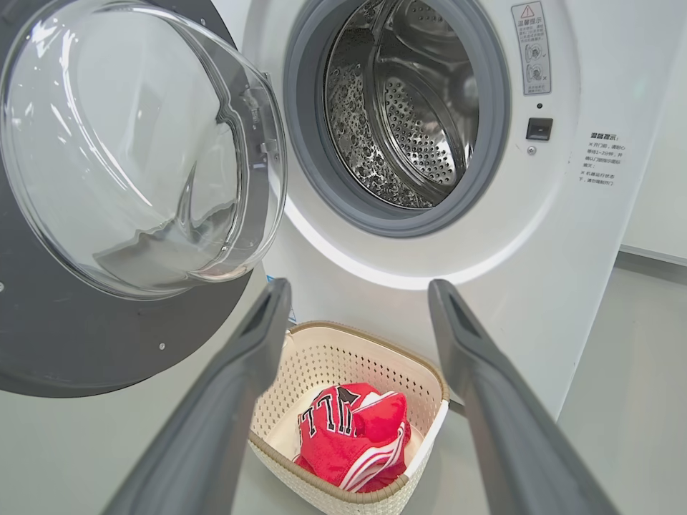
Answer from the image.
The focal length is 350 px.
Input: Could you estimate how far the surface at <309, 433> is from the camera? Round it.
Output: Roughly 46 cm.
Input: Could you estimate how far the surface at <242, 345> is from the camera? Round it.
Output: Roughly 8 cm.
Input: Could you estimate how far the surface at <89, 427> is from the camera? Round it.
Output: Roughly 64 cm.
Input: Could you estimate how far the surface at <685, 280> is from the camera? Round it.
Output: Roughly 88 cm.
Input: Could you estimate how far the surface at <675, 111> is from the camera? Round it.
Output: Roughly 74 cm.
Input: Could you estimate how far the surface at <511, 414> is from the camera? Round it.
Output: Roughly 6 cm.
